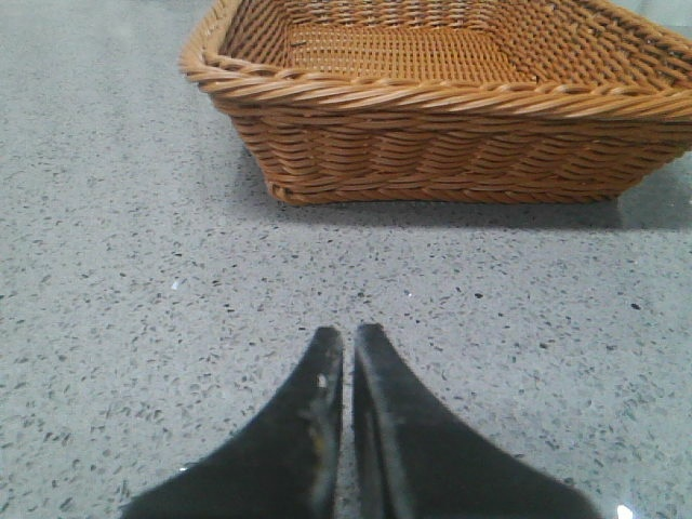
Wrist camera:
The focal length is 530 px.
Along the gripper's pointing direction, the brown basket at (508, 102) lies ahead of the fingertips by 10 cm.
The side of the gripper that the brown basket at (508, 102) is on is the right.
